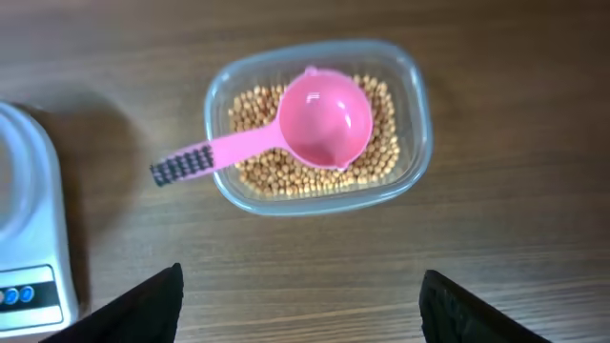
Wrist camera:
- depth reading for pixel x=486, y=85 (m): 0.293
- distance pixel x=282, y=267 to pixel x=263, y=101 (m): 0.151
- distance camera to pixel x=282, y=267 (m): 0.288
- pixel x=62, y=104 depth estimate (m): 0.300
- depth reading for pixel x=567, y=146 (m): 0.289
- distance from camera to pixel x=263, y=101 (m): 0.256
